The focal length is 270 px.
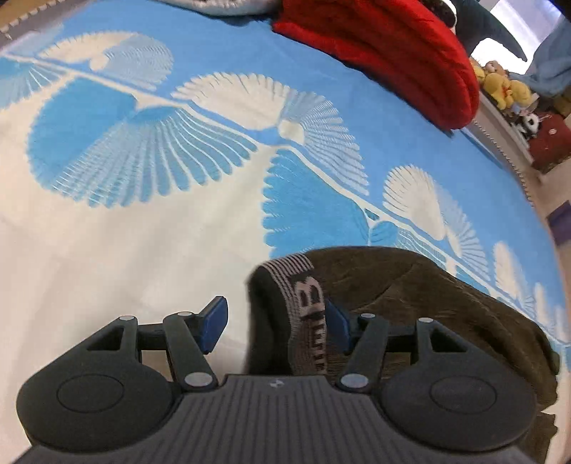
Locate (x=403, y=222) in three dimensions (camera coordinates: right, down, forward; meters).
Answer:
(0.162, -0.022, 0.321)

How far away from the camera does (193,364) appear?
67 millimetres

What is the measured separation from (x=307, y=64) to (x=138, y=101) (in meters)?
0.342

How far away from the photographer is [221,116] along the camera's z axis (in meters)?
0.278

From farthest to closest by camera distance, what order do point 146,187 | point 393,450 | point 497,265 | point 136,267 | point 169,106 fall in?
point 497,265 → point 169,106 → point 146,187 → point 136,267 → point 393,450

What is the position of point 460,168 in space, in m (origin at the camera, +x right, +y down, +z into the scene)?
(0.440, -0.173, 0.523)

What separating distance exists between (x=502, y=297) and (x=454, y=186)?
0.249 m

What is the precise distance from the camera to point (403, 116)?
50.1cm

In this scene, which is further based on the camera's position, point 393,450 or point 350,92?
point 350,92

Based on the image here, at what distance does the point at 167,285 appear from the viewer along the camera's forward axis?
0.591 ft

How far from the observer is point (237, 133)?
10.80 inches

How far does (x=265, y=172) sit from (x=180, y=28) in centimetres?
38.4

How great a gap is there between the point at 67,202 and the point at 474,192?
727 mm

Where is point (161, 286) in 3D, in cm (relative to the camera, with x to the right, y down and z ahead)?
(-8.6, 3.4, 17.8)

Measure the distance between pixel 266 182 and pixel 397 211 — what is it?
0.602 feet

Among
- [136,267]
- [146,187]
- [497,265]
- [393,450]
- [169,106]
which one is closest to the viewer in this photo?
[393,450]

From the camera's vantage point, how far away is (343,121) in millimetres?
374

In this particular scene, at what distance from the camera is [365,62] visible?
0.506m

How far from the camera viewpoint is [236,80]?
0.325 meters

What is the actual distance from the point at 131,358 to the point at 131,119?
0.259m

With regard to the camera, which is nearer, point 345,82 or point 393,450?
point 393,450

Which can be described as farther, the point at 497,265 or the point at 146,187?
the point at 497,265

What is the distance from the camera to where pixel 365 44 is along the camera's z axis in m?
0.472
